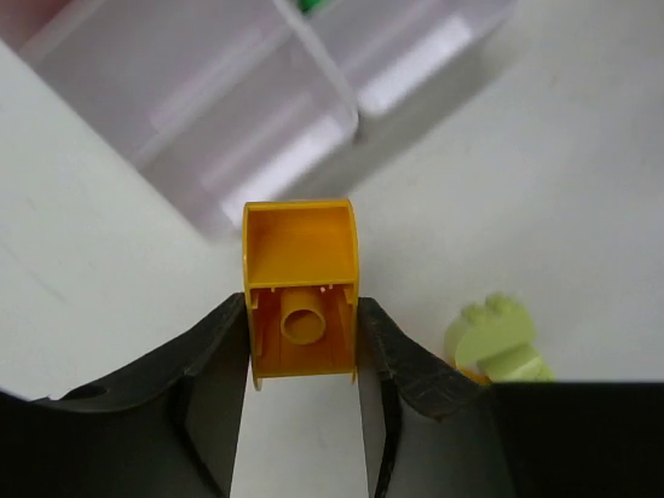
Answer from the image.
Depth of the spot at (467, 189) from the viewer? about 29.0 cm
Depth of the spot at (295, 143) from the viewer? about 28.7 cm
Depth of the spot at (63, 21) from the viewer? about 18.2 cm
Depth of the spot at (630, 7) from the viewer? about 28.1 cm
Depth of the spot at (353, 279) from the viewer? about 13.8 cm
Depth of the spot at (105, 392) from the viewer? about 7.3 cm
